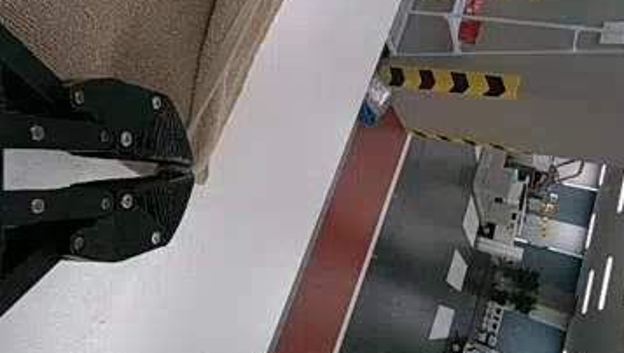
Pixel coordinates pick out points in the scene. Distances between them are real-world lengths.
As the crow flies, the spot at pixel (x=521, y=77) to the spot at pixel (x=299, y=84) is 6.4 feet.
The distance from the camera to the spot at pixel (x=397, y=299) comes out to 12.8 feet.
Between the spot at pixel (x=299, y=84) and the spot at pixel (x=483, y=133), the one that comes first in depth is the spot at pixel (x=299, y=84).
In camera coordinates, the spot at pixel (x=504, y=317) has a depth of 41.7 feet.
